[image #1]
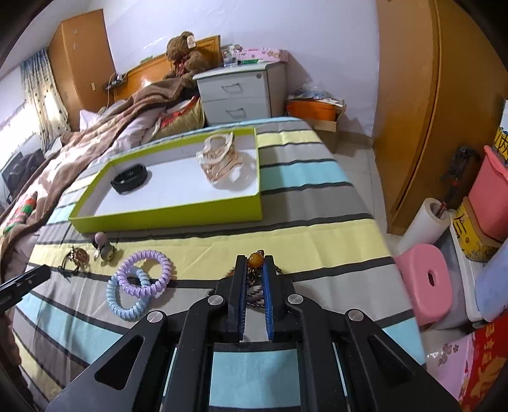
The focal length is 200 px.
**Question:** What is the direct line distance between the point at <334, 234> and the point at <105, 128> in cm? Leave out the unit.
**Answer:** 134.4

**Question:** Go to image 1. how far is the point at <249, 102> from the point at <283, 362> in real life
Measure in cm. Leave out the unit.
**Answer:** 100.4

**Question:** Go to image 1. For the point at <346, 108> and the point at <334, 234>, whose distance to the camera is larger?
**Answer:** point at <346, 108>

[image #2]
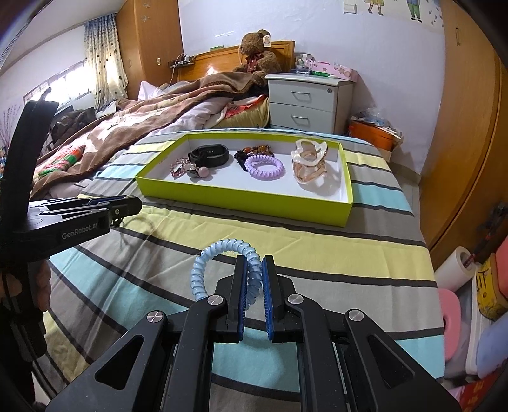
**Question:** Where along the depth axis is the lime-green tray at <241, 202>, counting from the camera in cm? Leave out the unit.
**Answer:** 20.8

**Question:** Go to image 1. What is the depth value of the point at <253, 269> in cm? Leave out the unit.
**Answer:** 12.2

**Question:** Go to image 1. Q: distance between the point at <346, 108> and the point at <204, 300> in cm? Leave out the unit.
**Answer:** 141.3

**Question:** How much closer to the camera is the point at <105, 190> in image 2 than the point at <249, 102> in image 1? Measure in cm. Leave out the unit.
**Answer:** 58.3

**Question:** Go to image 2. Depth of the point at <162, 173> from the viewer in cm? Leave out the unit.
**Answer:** 28.9

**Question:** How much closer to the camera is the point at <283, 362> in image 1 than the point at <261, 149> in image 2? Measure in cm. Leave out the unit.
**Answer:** 20.2

